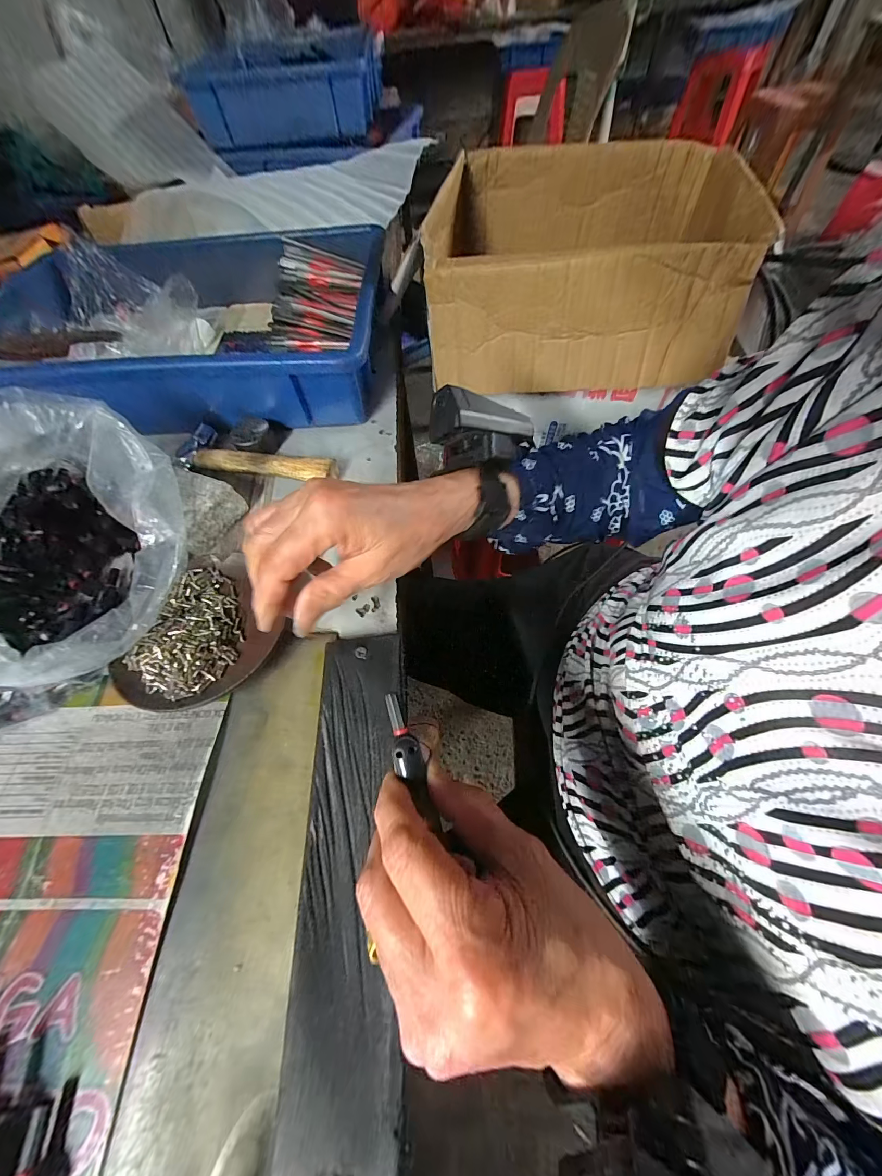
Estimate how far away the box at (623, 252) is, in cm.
41.9
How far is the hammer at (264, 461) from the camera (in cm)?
34.2
